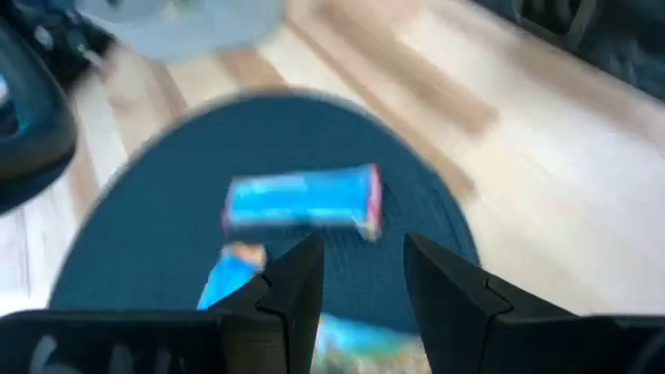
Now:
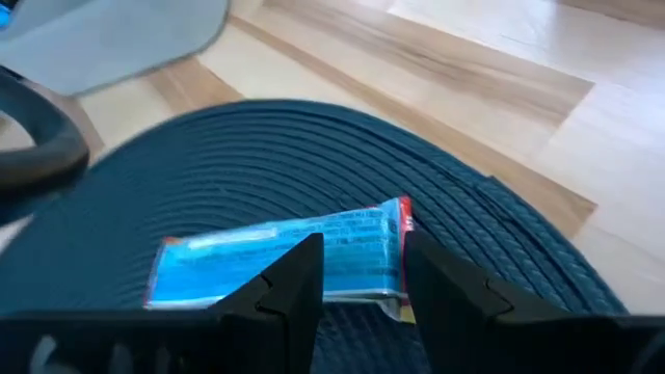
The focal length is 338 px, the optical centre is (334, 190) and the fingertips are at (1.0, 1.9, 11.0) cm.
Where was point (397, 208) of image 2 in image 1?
[370, 170]
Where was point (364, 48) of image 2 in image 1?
[370, 59]
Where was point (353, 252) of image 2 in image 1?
[343, 197]
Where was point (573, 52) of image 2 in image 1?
[497, 90]
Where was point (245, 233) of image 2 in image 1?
[286, 179]
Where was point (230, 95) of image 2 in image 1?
[279, 80]
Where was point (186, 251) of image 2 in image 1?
[251, 188]
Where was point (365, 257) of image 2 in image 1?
[349, 198]
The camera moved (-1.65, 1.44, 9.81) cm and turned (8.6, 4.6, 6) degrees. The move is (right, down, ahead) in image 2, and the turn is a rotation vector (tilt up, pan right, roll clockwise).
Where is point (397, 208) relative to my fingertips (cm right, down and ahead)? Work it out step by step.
In image 1: (370, 170)
Lens distortion: small
With the camera's turn undone = (370, 170) rotated by (-8.6, -4.6, -6) degrees = (343, 219)
Shift in x = 343 - 397 = -54 px
Pixels from centre = 343 - 334 = 9 px
Depth = (focal length * move right - pixels from centre * move ahead) / shift = (338 * (-1.65) - 9 * 9.81) / (-54) = (-557.7 - 88.29) / (-54) = -645.99 / (-54) = 12.0 cm
Right of the camera = (x - centre x) * depth / focal length = (397 - 334) * 12.0 / 338 = 2.2 cm
Down from the camera = (y - centre y) * depth / focal length = (208 - 190) * 12.0 / 338 = 0.6 cm
Offset = (right, down, depth) - fingertips = (2.2, 0.6, 12.0) - (1.0, 1.9, 11.0) = (1.2, -1.3, 1.0) cm
Would closing now pinch that exact spot? maybe
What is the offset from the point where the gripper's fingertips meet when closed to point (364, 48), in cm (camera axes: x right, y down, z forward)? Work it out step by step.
In image 1: (370, 59)
Lens distortion: small
With the camera's turn undone = (370, 59) rotated by (-8.6, -4.6, -6) degrees = (331, 113)
Shift in y = 113 - 48 = 65 px
Pixels from centre = 113 - 190 = -77 px
Depth = (focal length * move down - pixels from centre * move ahead) / shift = (338 * 1.44 - (-77) * 9.81) / 65 = (486.72 - (-755.37)) / 65 = 1242.09 / 65 = 19.1 cm
Right of the camera = (x - centre x) * depth / focal length = (364 - 334) * 19.1 / 338 = 1.7 cm
Down from the camera = (y - centre y) * depth / focal length = (48 - 190) * 19.1 / 338 = -8.0 cm
Offset = (right, down, depth) - fingertips = (1.7, -8.0, 19.1) - (1.0, 1.9, 11.0) = (0.7, -9.9, 8.1) cm
Would closing now pinch that exact spot? no
